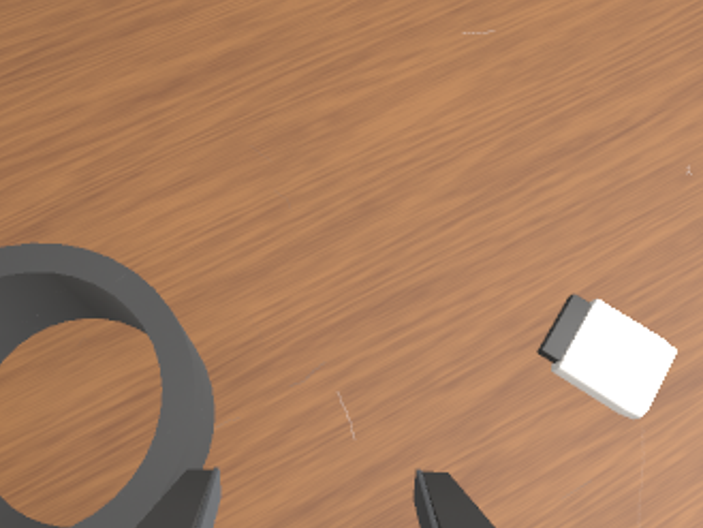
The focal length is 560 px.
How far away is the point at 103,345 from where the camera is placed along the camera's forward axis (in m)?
0.20

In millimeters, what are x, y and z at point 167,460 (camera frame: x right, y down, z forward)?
(-52, 55, 144)

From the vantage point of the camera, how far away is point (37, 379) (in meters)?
0.19

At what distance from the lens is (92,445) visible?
187mm

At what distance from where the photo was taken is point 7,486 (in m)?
0.18

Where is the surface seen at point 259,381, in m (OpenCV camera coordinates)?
(-0.036, 0.045, 0.203)

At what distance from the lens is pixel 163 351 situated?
15.6 centimetres

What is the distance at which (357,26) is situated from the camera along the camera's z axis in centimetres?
27.1

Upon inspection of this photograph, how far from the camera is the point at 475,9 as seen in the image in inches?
11.12

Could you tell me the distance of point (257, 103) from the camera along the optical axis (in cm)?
24.9

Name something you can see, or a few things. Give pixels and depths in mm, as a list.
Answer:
- plug (607, 355): 214 mm
